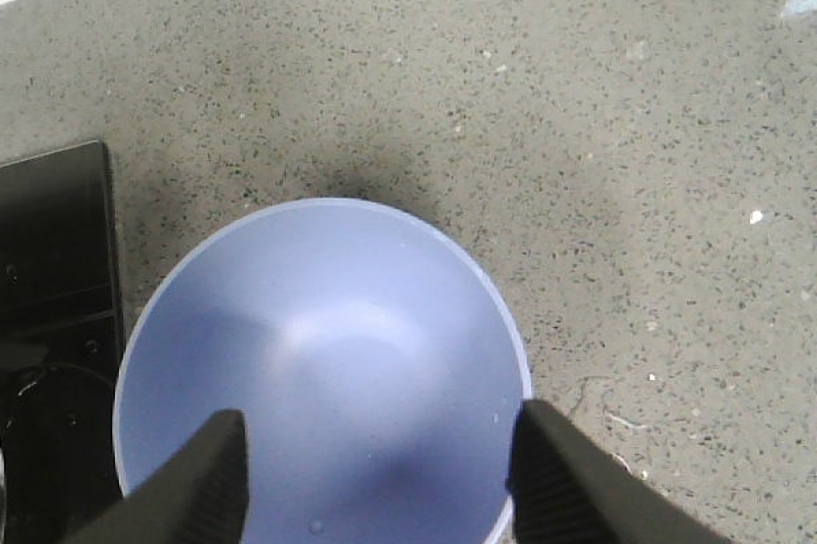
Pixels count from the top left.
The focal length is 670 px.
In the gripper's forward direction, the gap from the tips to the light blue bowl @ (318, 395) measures 0.167 meters.
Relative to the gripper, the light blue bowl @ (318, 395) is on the left.
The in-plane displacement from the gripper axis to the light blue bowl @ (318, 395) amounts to 0.028 meters to the left and 0.089 meters down.
